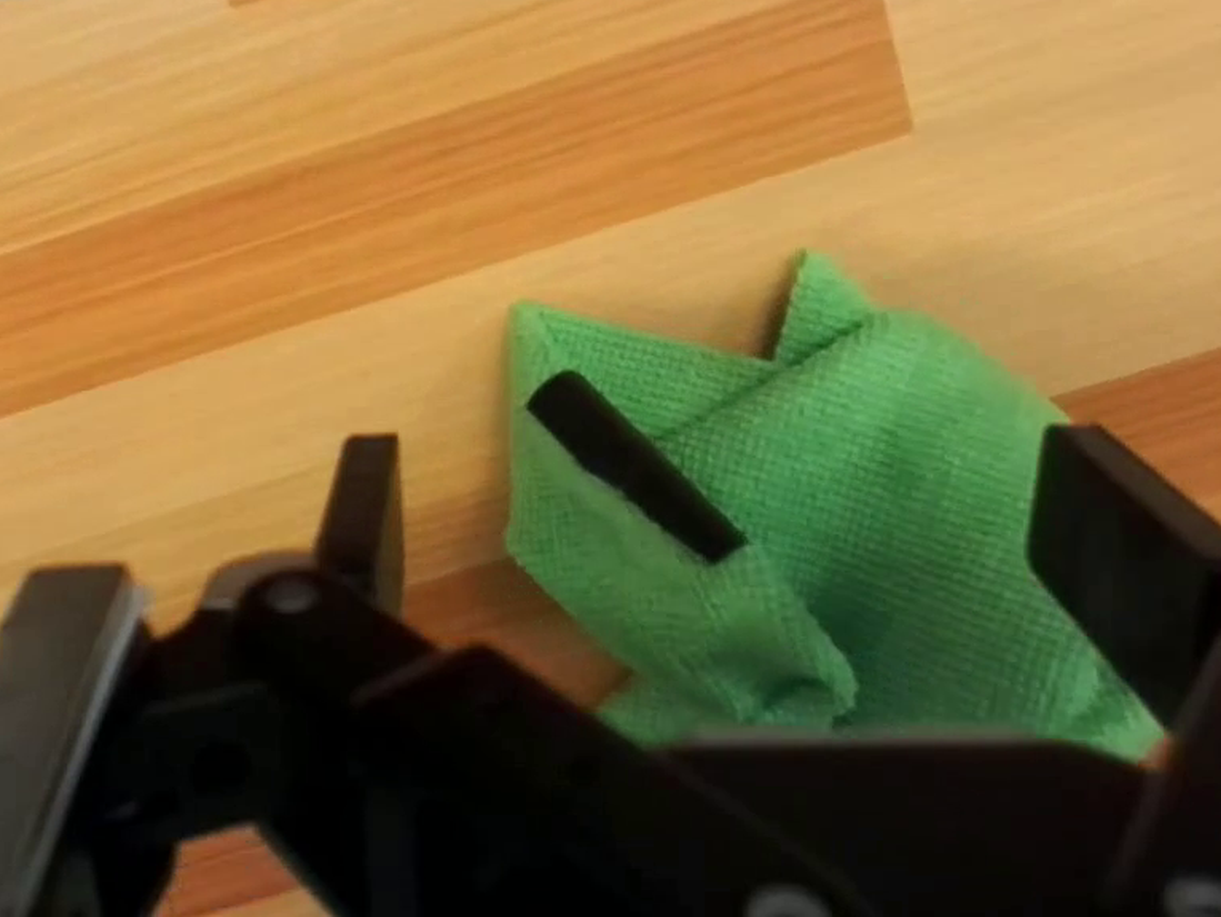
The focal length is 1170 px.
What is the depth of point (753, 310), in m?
0.232
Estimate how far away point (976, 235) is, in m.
0.228
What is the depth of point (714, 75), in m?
0.224
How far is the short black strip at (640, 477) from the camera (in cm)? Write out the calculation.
True size ≈ 4.7 cm
Opposite edges: (544, 381), (721, 558)
Size in the image = √((721 - 544)² + (558 - 381)²) = 250 px
Depth = focal length · true size / size in the image = 1170 · 4.7 / 250 = 22.0 cm
